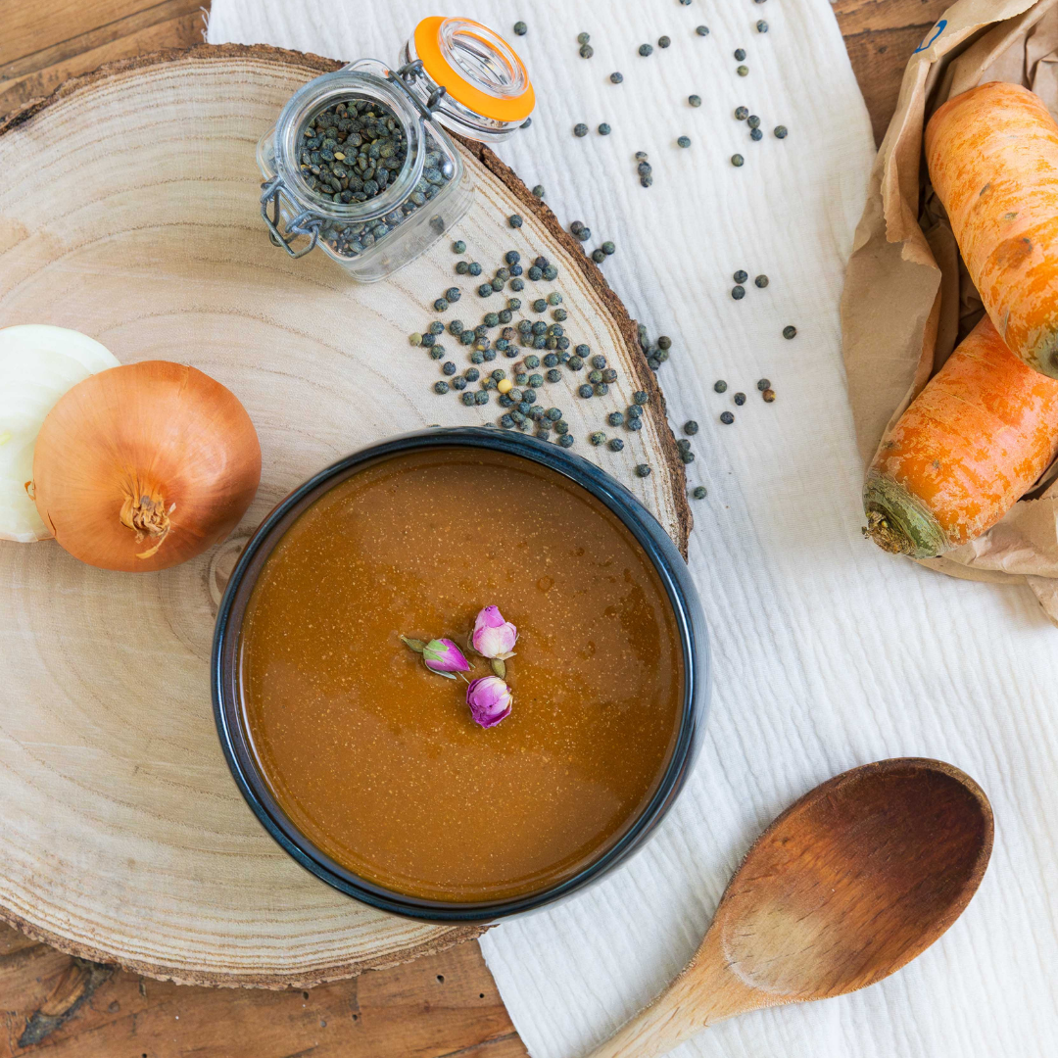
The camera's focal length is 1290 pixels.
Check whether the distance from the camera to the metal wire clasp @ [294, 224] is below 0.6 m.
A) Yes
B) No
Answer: A
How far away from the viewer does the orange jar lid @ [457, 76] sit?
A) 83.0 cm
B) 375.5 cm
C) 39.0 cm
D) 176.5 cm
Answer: C
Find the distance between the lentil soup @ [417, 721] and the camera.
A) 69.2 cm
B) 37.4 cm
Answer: B
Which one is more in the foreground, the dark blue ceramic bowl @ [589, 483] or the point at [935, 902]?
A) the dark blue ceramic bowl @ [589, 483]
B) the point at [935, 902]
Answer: A
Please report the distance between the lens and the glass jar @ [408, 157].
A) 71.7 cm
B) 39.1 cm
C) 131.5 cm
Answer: B
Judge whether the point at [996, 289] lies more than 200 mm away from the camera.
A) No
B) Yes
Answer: B
